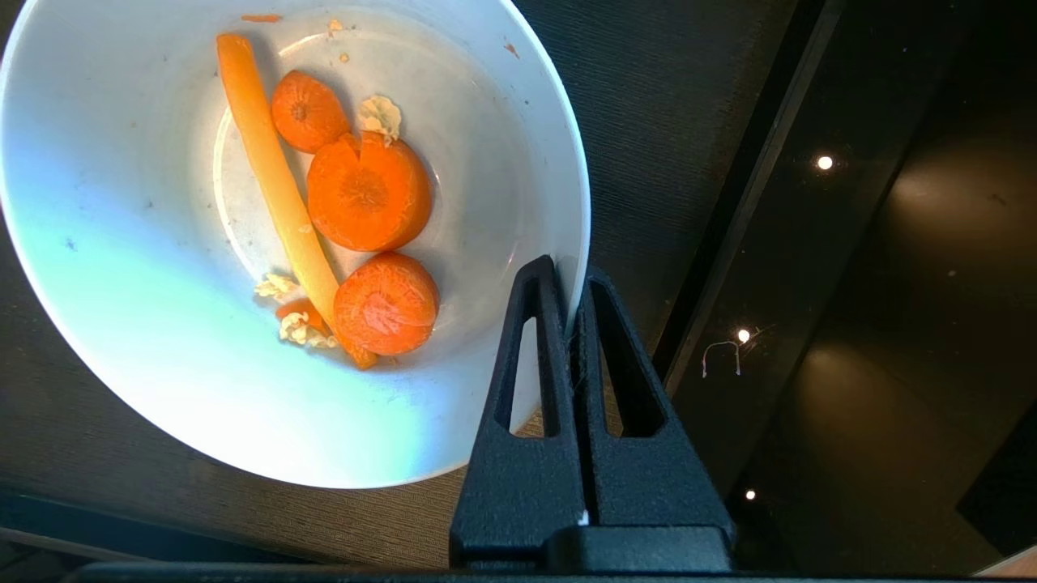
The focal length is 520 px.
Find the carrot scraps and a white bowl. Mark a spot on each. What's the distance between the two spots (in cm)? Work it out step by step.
Carrot scraps: pixel (356, 210), depth ≈ 14.3 cm
White bowl: pixel (268, 244), depth ≈ 15.4 cm
Offset across the image ≈ 3.1 cm
Depth offset = 15.4 - 14.3 = 1.1 cm
Total distance = √(offset across the image² + depth offset²) = √(3.1² + 1.1²) = 3.3 cm
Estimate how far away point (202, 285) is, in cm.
14.2
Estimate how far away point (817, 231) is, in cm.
15.2
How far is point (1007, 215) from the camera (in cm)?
14.7
